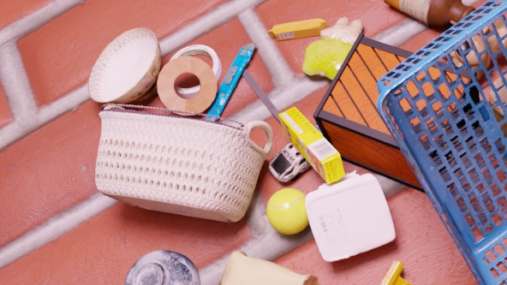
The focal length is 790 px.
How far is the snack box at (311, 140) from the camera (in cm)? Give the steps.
Edges: (284, 110), (341, 179)
Real span ≈ 12.6 cm
Apparent span = sqrt((341 - 284)^2 + (179 - 110)^2) = 89 px
Depth = focal length * real span / apparent span = 790 * 12.6 / 89 = 111.8 cm
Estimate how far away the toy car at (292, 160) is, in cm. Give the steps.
Edges: (273, 176), (300, 154)
Real span ≈ 5.3 cm
Apparent span = sqrt((300 - 273)^2 + (176 - 154)^2) = 35 px
Depth = focal length * real span / apparent span = 790 * 5.3 / 35 = 119.6 cm
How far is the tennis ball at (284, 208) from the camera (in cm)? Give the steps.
Edges: (287, 187), (287, 235)
Real span ≈ 6.8 cm
Apparent span = 235 - 187 = 48 px
Depth = focal length * real span / apparent span = 790 * 6.8 / 48 = 111.9 cm
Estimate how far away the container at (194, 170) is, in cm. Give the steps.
Edges: (98, 150), (261, 170)
Real span ≈ 23.9 cm
Apparent span = sqrt((261 - 98)^2 + (170 - 150)^2) = 164 px
Depth = focal length * real span / apparent span = 790 * 23.9 / 164 = 115.1 cm
